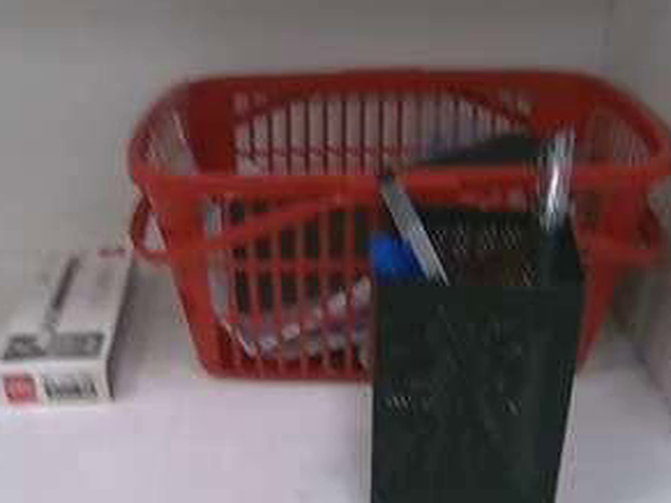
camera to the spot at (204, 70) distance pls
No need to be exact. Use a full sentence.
Looking through the camera, the spot at (204, 70) is about 55 centimetres away.

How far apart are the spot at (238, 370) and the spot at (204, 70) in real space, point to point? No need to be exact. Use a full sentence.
A string stretched from the spot at (238, 370) to the spot at (204, 70) would measure 20 centimetres.

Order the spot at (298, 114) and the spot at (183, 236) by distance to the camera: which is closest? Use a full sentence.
Depth-wise, of the spot at (298, 114) and the spot at (183, 236), the nearer is the spot at (183, 236).

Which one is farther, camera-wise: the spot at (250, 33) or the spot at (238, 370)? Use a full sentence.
When the spot at (250, 33) and the spot at (238, 370) are compared by camera distance, the farther is the spot at (250, 33).

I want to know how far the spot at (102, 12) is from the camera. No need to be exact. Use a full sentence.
Along the camera's viewing axis, the spot at (102, 12) is 54 centimetres out.

